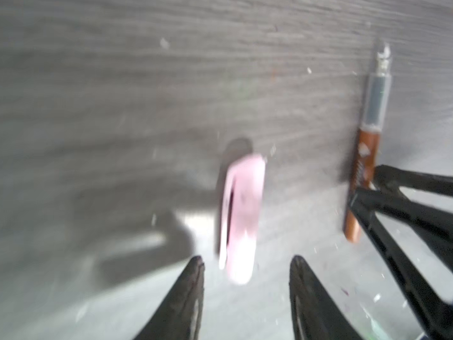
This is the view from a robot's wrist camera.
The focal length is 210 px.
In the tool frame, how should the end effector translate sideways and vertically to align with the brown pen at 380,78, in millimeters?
right by 80, then up by 66
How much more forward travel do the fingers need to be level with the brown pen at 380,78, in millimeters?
64
